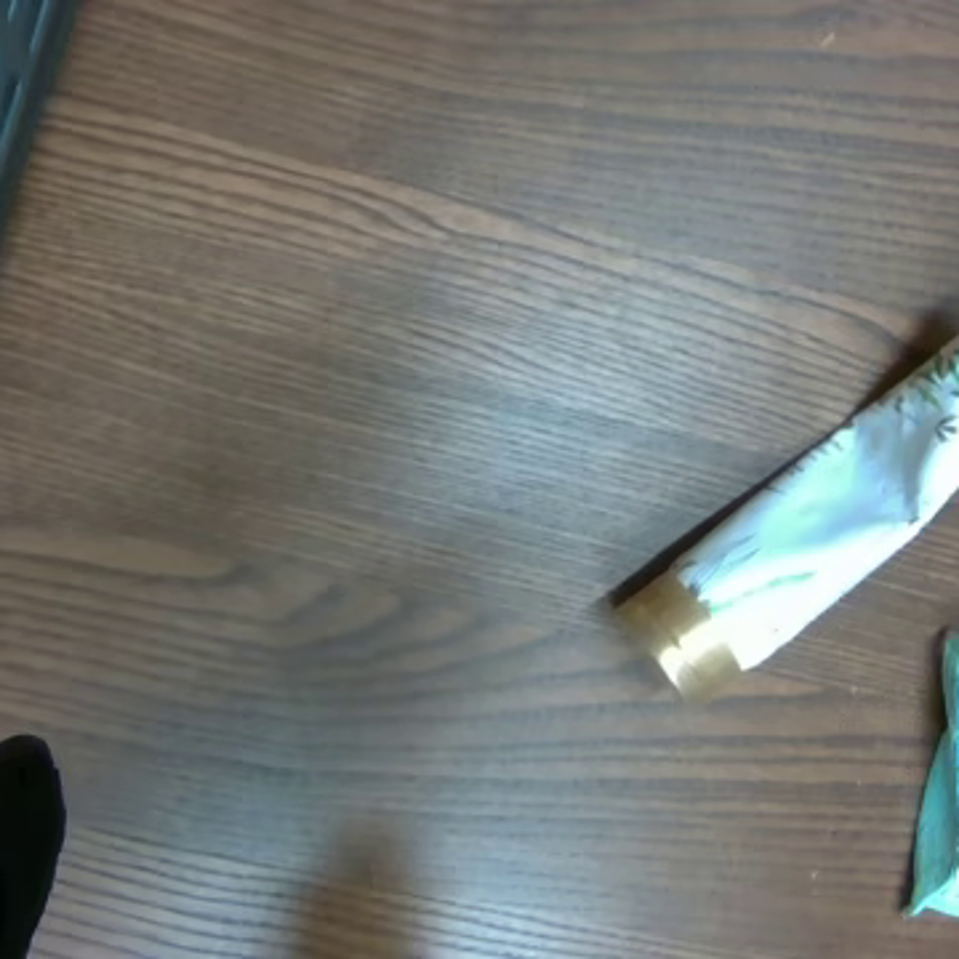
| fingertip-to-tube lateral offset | right 0.135m |
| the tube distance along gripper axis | 0.229m |
